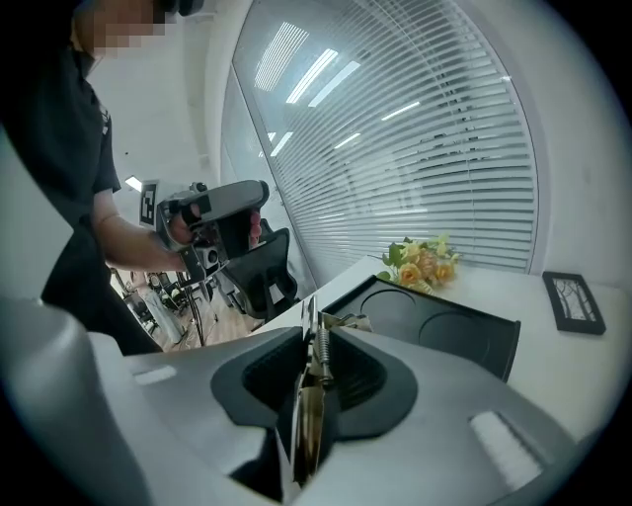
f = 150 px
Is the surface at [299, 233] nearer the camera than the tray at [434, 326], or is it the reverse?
The tray at [434, 326].
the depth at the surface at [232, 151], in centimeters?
About 144.2 cm.
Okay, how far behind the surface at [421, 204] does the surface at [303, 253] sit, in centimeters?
About 75.8 cm.
